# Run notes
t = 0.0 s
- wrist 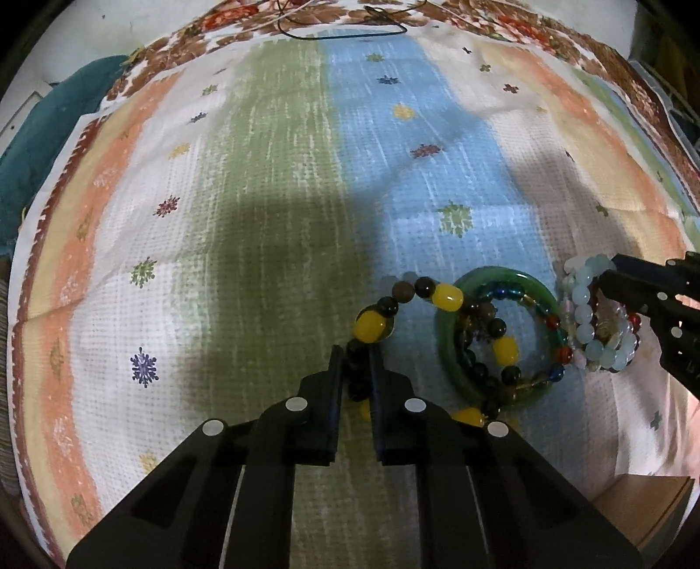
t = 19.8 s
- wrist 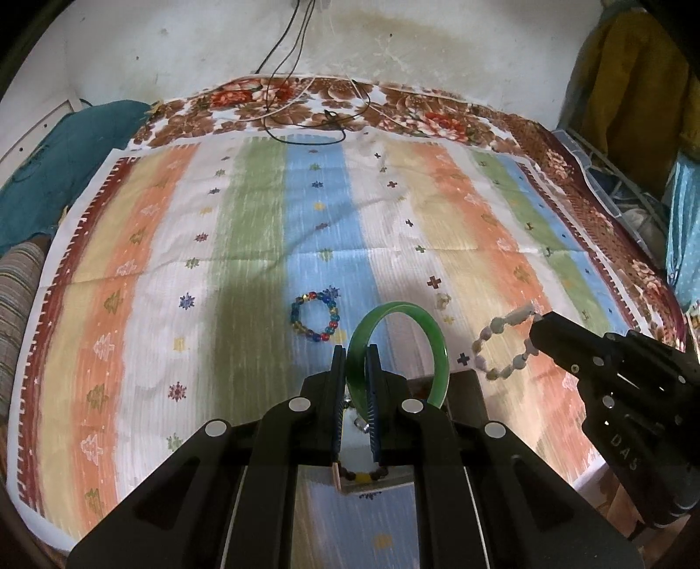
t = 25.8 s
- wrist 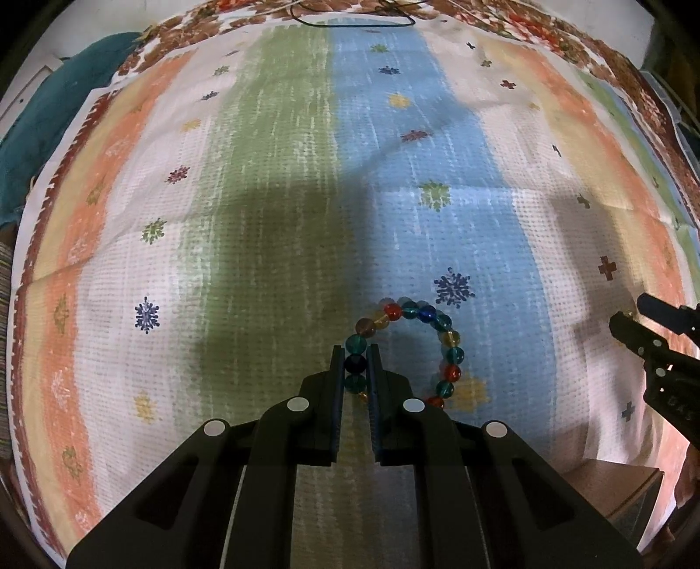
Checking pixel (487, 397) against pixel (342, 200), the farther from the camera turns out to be pixel (342, 200).
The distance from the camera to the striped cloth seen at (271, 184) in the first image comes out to 15.3 cm.
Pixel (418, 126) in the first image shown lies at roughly 17.0 cm from the camera.
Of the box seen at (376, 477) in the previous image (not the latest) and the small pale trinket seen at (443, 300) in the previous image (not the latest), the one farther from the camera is the small pale trinket.
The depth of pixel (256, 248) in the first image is 13.7 cm.
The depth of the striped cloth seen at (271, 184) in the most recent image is 15.9 cm.
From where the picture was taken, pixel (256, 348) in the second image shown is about 27.5 cm away.
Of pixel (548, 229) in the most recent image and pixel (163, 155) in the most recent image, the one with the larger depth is pixel (163, 155) in the most recent image.
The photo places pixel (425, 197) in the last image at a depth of 15.4 cm.
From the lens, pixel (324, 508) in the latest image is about 10.1 cm away.
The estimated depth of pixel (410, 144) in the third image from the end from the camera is 16.2 cm.
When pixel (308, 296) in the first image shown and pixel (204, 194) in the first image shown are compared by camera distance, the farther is pixel (204, 194) in the first image shown.
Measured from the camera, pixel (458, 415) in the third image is 12.0 cm away.
